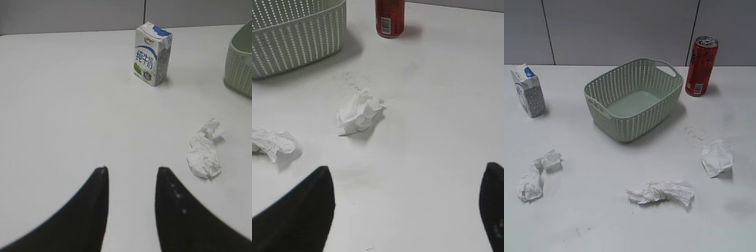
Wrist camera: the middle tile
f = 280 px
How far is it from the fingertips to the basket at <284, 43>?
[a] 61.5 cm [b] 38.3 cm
b
